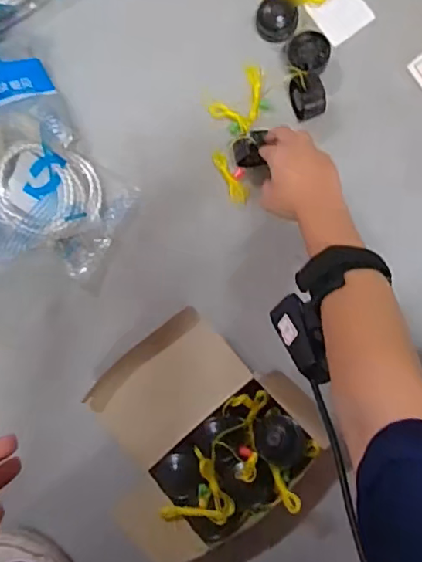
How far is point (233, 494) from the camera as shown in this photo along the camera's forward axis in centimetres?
57.7

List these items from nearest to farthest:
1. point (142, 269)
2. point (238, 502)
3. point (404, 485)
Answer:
point (404, 485) < point (238, 502) < point (142, 269)

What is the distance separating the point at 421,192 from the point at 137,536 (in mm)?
507

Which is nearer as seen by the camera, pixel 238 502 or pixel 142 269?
pixel 238 502

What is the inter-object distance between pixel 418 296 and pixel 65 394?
1.397 ft

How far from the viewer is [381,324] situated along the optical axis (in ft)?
1.109

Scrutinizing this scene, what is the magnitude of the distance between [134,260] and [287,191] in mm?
233

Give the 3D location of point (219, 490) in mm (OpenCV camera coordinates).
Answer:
(9, 213, 544)

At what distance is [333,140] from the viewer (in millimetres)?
617

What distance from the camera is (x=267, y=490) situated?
0.576m

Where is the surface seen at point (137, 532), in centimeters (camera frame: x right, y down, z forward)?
(-8.3, 28.3, 60.2)

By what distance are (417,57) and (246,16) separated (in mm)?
217

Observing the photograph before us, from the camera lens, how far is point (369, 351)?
12.81 inches

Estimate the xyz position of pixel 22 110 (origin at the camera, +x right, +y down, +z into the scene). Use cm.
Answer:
(-22.1, -20.0, 60.8)

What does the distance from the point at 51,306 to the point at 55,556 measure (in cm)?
28.1

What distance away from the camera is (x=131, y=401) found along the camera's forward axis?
62.1cm

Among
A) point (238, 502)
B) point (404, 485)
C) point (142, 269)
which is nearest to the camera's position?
point (404, 485)

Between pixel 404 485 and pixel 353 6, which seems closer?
pixel 404 485

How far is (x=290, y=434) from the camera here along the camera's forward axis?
0.539 meters

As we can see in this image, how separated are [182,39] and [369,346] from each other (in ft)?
1.722

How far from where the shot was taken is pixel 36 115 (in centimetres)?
61.6

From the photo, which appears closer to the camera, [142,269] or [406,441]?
[406,441]

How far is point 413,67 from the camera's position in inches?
24.63
